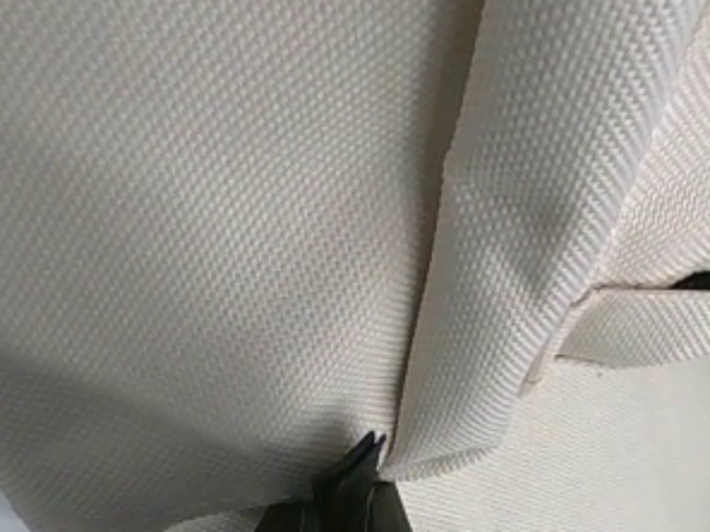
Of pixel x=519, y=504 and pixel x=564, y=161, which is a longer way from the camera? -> pixel x=519, y=504
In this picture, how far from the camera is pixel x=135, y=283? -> about 97 mm
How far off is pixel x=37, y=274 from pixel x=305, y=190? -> about 28 mm
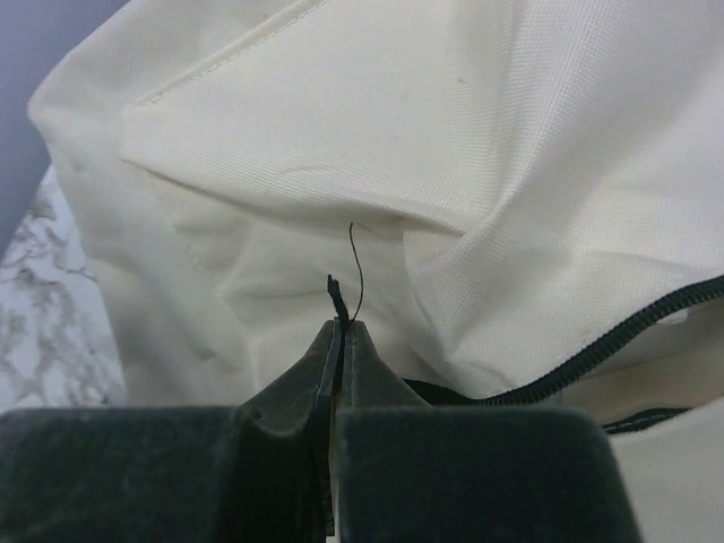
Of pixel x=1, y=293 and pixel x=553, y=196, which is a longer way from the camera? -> pixel x=1, y=293
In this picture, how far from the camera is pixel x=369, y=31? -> about 169 mm
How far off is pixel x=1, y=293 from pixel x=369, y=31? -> about 358 mm
